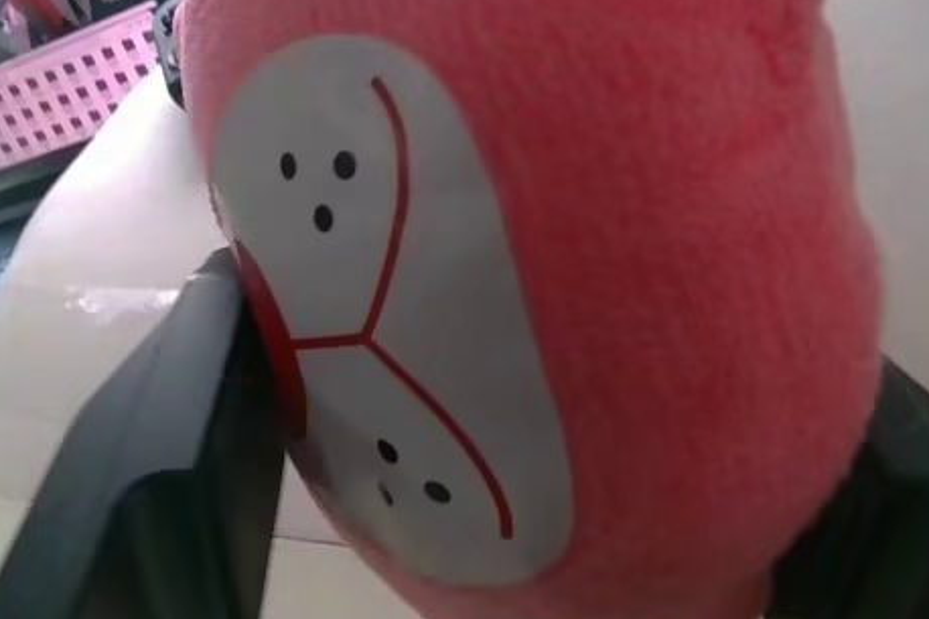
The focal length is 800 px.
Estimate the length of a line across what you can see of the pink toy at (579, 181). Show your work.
Real span: about 5.3 cm
Opposite edges: (229, 240), (849, 136)
Span in the image = sqrt((849 - 229)^2 + (240 - 136)^2) = 629 px
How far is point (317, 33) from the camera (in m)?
0.064
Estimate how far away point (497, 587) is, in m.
0.073
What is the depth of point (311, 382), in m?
0.074
